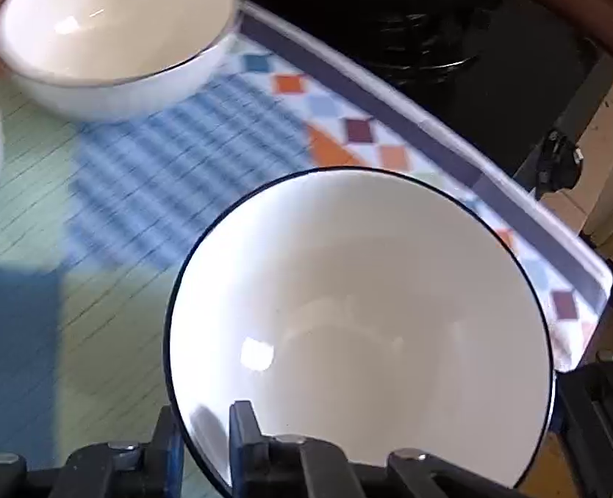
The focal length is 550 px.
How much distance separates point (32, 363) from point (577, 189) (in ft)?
1.647

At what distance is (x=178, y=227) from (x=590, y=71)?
42.3 cm

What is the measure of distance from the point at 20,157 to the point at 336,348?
18.2 centimetres

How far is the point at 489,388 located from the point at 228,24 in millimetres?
182

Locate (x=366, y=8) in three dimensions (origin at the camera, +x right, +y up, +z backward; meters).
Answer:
(0.045, 0.160, -0.342)

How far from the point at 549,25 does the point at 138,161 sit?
0.430 metres

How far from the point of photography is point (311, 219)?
0.588 feet

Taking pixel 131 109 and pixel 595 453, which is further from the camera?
pixel 131 109

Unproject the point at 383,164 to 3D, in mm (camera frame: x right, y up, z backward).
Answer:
(40, 43, -280)

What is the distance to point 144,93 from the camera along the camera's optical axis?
8.40 inches

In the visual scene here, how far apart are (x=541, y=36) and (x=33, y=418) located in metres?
0.504

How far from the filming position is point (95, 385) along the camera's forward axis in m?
0.202

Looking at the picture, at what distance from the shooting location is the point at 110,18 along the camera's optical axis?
0.260 meters

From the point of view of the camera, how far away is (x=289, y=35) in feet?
1.036

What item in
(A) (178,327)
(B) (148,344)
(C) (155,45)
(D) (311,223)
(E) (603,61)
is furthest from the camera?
(E) (603,61)

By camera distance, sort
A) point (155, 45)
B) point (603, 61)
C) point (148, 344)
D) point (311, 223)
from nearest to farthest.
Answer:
point (311, 223), point (148, 344), point (155, 45), point (603, 61)

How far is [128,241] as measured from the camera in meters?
0.234

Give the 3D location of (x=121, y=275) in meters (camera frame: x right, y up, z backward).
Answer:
(-0.079, -0.011, -0.227)

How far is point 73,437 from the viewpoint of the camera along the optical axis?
0.191 m

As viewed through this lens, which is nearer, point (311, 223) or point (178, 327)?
point (178, 327)

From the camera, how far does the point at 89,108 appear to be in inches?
8.52

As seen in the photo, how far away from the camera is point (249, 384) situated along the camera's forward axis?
169 mm

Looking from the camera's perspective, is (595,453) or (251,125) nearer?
(595,453)
